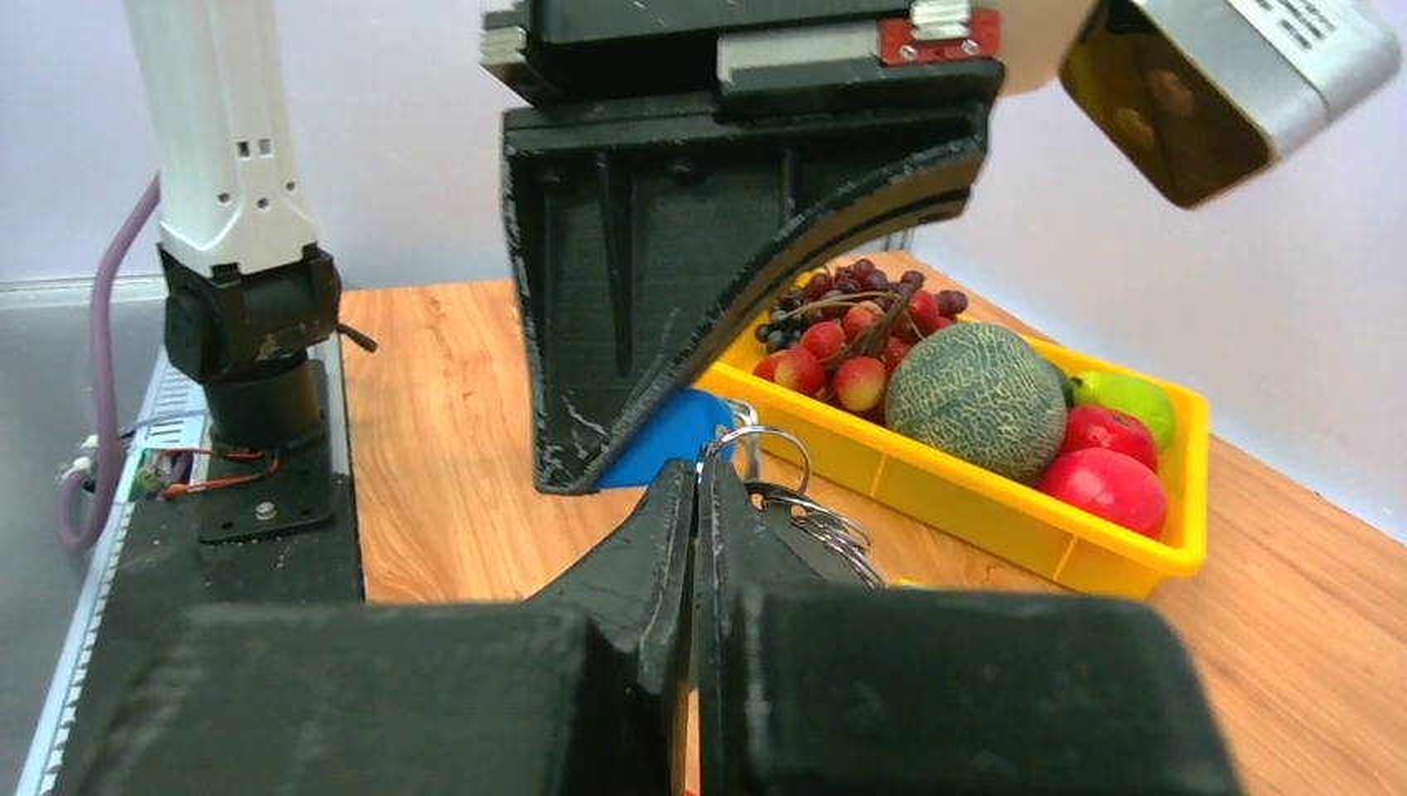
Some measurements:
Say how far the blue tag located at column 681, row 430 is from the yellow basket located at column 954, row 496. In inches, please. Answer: 14 inches
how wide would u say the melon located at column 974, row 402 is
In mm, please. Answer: 110 millimetres
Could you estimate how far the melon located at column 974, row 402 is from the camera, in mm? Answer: 450 millimetres
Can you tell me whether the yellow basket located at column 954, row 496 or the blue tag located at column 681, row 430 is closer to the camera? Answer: The blue tag
